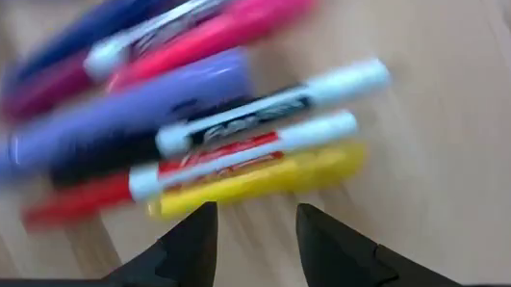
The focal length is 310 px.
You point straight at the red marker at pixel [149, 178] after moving 1.7 inches left and 0.3 inches up.
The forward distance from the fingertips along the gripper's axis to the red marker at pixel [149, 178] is 0.7 inches.
